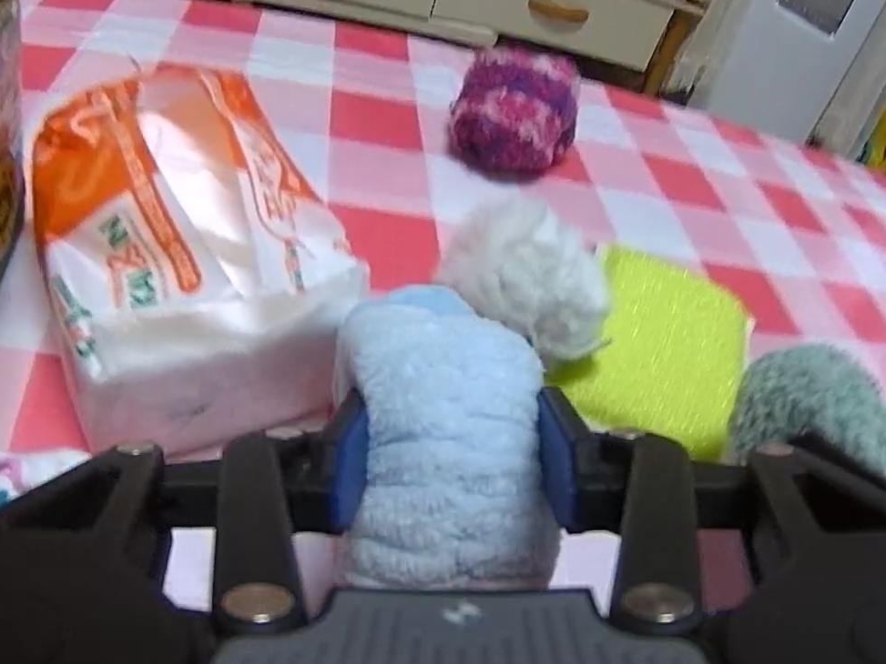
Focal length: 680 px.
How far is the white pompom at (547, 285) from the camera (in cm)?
25.0
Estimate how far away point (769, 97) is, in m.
1.422
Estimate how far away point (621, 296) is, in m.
0.290
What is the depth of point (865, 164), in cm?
174.0
